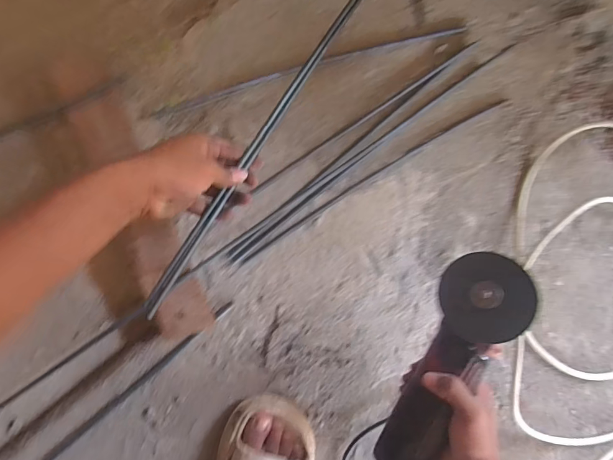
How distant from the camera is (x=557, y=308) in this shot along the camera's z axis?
1.823ft

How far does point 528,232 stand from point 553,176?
0.104 metres

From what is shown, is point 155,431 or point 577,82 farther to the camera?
point 577,82

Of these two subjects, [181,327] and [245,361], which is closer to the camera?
[181,327]

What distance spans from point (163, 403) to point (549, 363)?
55.6 cm

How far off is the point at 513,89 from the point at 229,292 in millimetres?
525

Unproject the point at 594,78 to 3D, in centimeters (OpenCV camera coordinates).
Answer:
(46.3, -24.5, 58.2)

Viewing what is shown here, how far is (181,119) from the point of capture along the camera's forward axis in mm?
484

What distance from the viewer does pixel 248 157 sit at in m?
0.412

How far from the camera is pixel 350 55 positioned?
1.710ft

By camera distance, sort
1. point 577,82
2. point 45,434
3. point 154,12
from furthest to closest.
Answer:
point 577,82 → point 154,12 → point 45,434

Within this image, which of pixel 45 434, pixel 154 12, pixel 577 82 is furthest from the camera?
pixel 577 82

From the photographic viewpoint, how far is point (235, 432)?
1.499ft

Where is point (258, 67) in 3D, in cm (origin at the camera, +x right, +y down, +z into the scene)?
(-6.7, -22.6, 50.1)

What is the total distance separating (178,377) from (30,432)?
17.6cm

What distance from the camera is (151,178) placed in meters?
0.315

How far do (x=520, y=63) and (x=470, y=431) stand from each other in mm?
525

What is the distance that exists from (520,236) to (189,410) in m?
0.523

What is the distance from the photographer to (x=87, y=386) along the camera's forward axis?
449 millimetres

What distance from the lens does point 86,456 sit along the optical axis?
446 millimetres

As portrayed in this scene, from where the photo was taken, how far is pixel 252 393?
0.483m

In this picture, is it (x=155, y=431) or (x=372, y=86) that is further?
(x=372, y=86)

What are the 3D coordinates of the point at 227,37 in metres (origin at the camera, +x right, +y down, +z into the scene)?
(-0.108, -0.265, 0.498)
